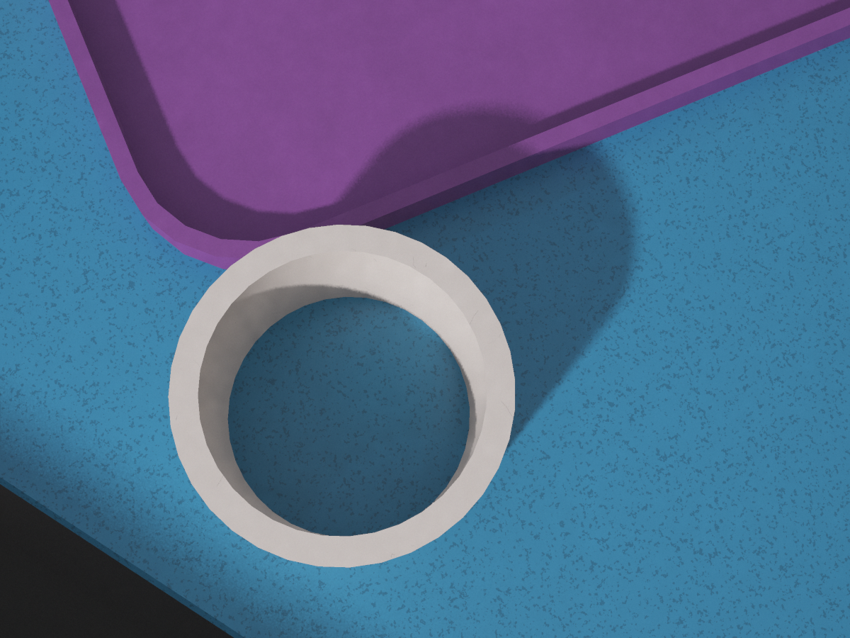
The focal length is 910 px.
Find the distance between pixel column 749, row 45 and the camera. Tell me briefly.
Around 32.1 cm.

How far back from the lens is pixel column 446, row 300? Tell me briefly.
Somewhere near 25.3 cm.

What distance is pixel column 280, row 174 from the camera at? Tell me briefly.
Maybe 30.1 cm.

